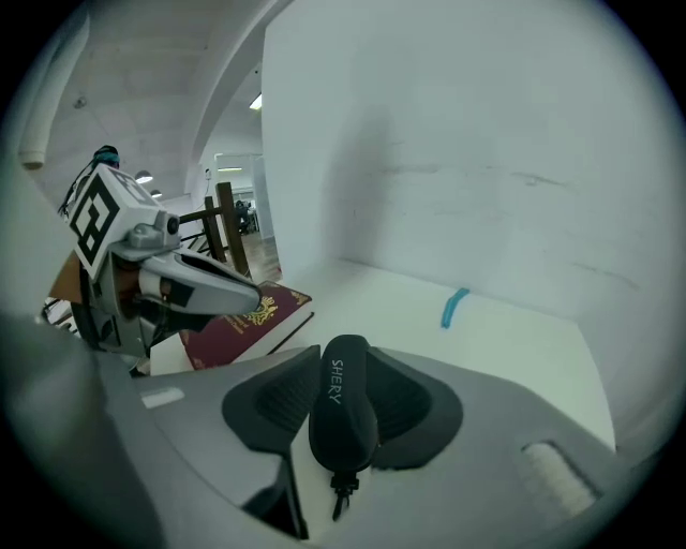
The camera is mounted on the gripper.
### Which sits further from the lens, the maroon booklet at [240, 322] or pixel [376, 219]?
pixel [376, 219]

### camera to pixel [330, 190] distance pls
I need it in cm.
roughly 49.3 cm

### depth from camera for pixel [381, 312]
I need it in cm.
roughly 32.2 cm

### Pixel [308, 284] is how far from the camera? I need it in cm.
roughly 43.3 cm

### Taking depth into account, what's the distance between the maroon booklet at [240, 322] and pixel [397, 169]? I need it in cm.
roughly 46.5 cm

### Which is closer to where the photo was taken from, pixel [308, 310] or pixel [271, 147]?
pixel [308, 310]

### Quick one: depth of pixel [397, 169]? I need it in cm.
roughly 34.9 cm

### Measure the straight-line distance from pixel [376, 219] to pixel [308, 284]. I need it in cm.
roughly 26.2 cm

